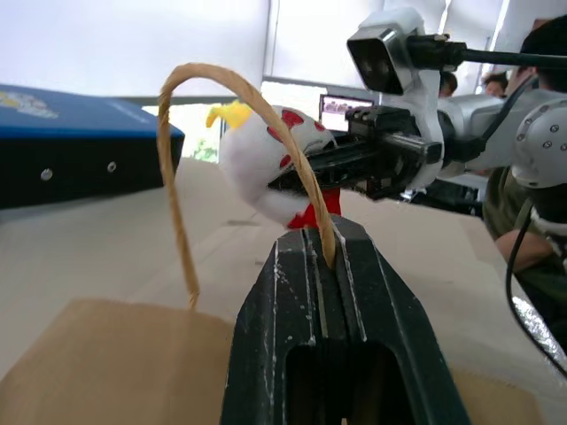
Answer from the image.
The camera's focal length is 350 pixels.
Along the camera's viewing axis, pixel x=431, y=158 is 226 mm out.
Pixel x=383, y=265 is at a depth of 68 mm.
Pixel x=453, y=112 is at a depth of 256 mm.
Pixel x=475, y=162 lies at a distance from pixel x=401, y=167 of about 76 mm.
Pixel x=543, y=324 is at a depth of 368 mm.
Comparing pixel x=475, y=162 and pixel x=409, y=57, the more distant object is pixel x=475, y=162.
